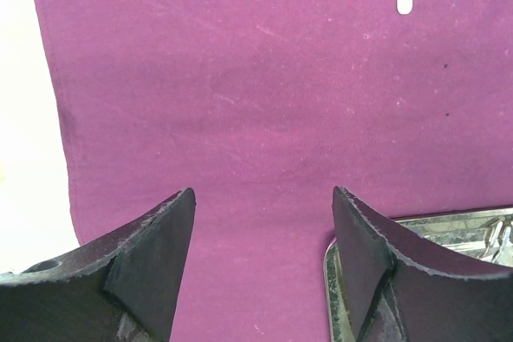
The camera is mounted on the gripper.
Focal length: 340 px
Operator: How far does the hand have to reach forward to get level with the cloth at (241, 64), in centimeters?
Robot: roughly 12.0 cm
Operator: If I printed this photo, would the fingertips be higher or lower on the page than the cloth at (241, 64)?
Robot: lower
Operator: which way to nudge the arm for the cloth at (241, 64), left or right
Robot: left
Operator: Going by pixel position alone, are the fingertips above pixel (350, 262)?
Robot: yes
